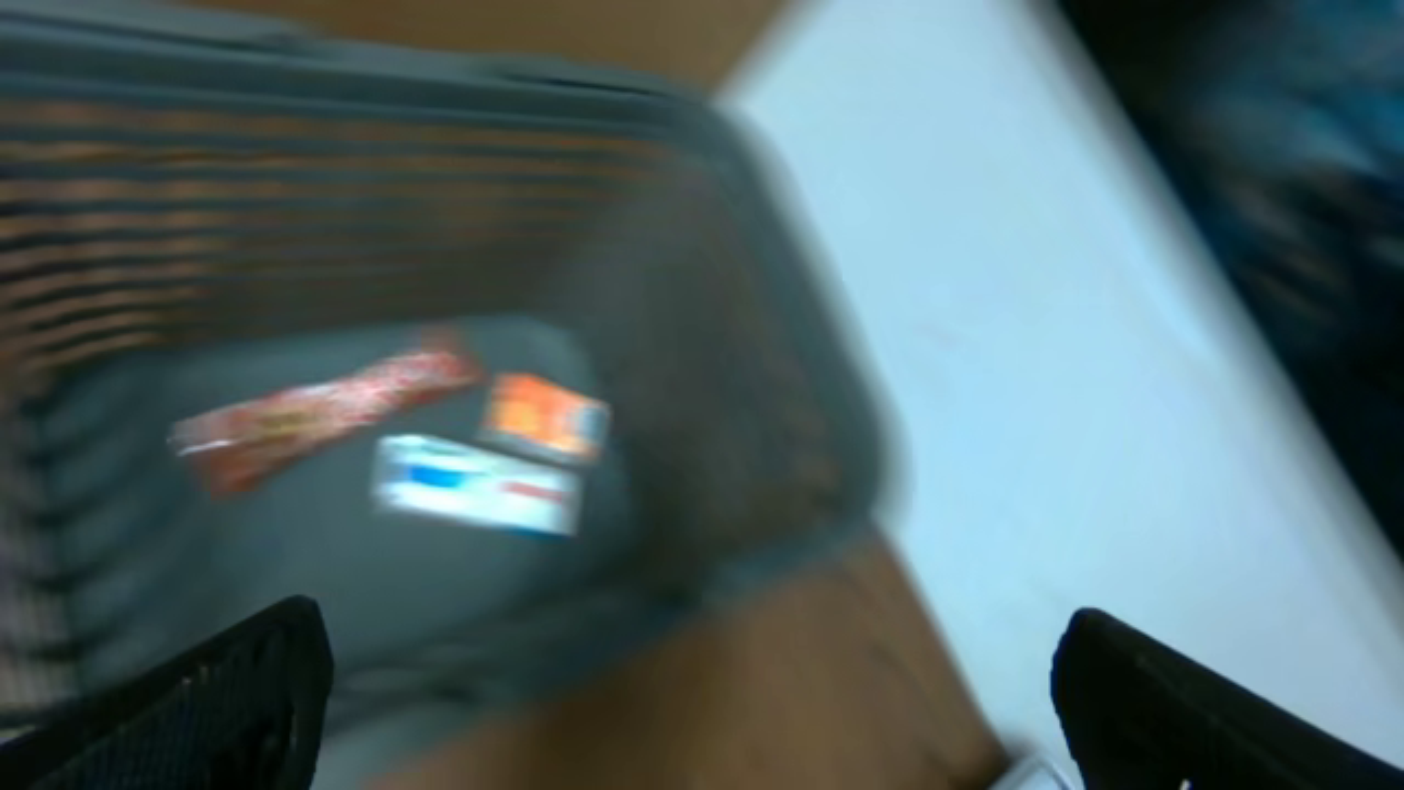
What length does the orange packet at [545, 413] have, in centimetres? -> My estimate is 9 cm.
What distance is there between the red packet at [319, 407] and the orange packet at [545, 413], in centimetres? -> Close to 16 cm.
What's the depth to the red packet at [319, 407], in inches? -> Looks like 19 in.
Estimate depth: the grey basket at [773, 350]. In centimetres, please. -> I'd estimate 46 cm.
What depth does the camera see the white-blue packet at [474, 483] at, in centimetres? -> It's roughly 52 cm from the lens.
